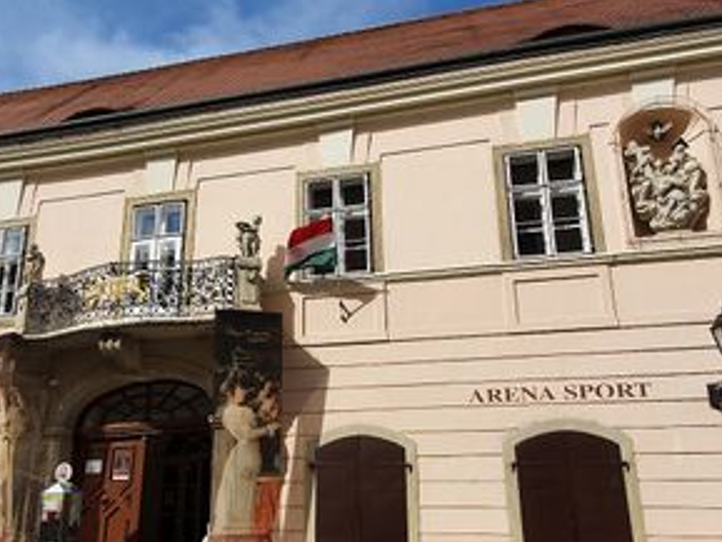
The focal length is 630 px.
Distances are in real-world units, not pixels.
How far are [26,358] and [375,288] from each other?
19.2 ft

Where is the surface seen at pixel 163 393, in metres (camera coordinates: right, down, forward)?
(-3.43, 2.13, 10.52)

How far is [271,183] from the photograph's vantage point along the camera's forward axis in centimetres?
1100

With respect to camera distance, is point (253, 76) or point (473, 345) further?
point (253, 76)

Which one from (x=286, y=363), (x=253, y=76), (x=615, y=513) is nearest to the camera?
(x=615, y=513)

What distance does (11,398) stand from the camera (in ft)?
31.6

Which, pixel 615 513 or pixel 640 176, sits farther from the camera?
pixel 640 176

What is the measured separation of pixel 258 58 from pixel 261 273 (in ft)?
25.5

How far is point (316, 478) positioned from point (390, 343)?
7.57ft

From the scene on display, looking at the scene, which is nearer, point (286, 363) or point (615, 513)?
point (615, 513)

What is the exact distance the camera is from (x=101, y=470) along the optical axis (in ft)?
33.9

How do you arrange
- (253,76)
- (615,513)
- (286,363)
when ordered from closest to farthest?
(615,513), (286,363), (253,76)

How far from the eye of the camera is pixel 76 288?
999 centimetres

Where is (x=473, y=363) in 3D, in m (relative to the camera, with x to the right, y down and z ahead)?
(1.61, 1.37, 9.21)

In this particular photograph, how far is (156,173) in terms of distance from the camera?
452 inches

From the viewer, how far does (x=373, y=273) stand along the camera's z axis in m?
9.92

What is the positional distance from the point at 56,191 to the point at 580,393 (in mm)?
9900

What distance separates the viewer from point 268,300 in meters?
10.1

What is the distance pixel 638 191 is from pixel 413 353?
13.2ft

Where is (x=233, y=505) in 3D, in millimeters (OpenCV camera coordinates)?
(-1820, 3344, 8559)

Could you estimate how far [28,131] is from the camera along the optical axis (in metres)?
11.8

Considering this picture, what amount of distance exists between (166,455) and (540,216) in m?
7.37

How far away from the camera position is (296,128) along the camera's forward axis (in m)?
11.3
